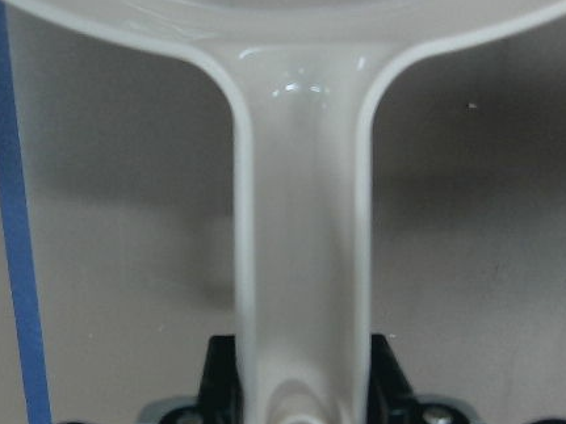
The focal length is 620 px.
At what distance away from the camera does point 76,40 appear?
0.198 m

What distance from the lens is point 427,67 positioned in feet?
0.666

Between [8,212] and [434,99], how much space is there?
154mm

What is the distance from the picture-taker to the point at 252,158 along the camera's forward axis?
5.91 inches

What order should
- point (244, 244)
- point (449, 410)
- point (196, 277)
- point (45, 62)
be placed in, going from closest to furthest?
point (449, 410), point (244, 244), point (45, 62), point (196, 277)

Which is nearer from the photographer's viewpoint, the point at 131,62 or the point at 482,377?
the point at 131,62

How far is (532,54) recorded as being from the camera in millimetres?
202

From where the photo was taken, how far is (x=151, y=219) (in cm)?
21.9

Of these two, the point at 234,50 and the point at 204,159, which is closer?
the point at 234,50

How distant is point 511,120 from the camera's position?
209 mm

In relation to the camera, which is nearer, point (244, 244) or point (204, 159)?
point (244, 244)

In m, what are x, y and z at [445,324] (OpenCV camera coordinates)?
(0.061, 0.043, 0.235)

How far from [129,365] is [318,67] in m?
0.145

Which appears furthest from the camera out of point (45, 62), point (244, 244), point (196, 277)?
point (196, 277)

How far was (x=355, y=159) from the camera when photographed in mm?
152

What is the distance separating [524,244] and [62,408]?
190 mm

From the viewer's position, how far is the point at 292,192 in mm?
157

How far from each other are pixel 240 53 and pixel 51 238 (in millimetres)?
111

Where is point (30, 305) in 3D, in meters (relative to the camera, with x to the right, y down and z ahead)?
(-0.096, 0.036, 0.230)

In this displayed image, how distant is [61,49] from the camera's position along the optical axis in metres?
0.199

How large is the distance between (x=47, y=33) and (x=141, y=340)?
4.59 inches

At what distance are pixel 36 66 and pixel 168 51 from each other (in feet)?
0.235

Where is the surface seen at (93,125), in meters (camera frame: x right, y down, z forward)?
(-0.065, -0.030, 0.207)
